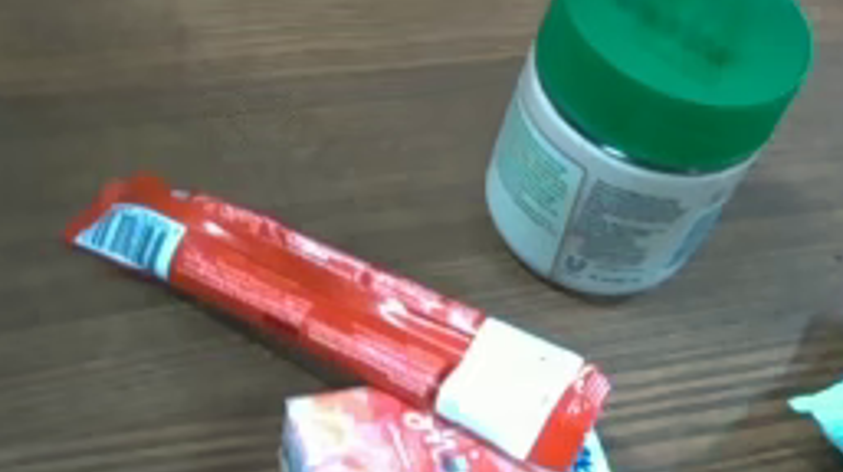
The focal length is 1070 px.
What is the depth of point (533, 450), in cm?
24.4
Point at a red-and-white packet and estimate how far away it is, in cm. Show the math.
Location: (418, 342)
Edges: (317, 354), (360, 258)
Apparent span = √((360 − 317)² + (354 − 258)²) = 105 px
Real span ≈ 2.6 cm
Distance from the camera = focal length × real span / apparent span = 1070 × 2.6 / 105 = 26.5 cm
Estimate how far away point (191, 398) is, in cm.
27.6
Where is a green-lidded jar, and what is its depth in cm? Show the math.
Location: (664, 70)
Edges: (529, 56), (749, 166)
Apparent span = √((749 − 529)² + (166 − 56)²) = 246 px
Real span ≈ 6.2 cm
Distance from the camera = focal length × real span / apparent span = 1070 × 6.2 / 246 = 27.0 cm
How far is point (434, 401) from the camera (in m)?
0.249
